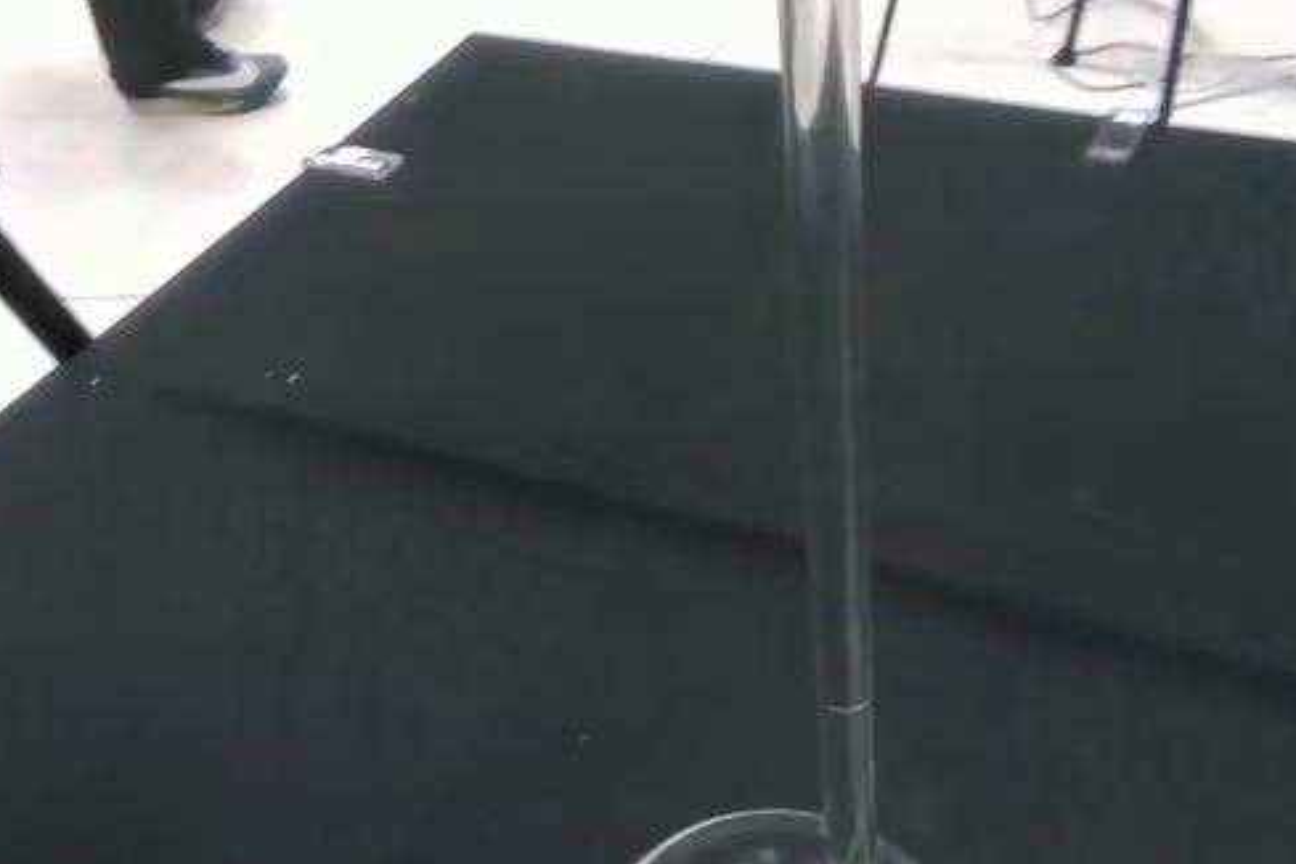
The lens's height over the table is 364 millimetres.
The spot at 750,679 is 0 millimetres above the table.
